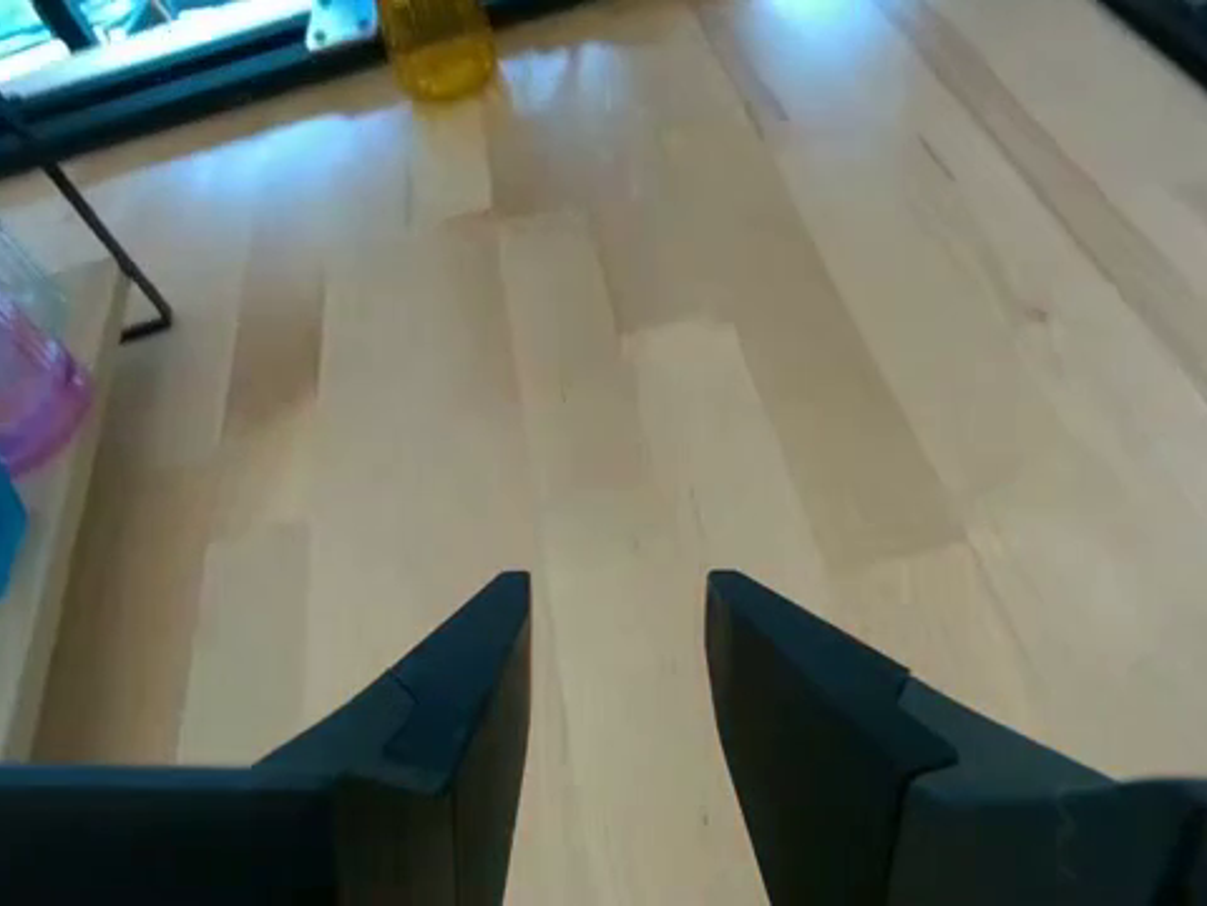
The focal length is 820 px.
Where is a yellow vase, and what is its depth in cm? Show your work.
Location: (451, 64)
Edge pixels: (388, 50), (494, 50)
Size in the image = 494 - 388 = 106 px
Actual size ≈ 6.5 cm
Depth = focal length * actual size / size in the image = 820 * 6.5 / 106 = 50.3 cm
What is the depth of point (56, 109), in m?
0.58
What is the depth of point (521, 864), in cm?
24.1
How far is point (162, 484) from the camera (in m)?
0.36
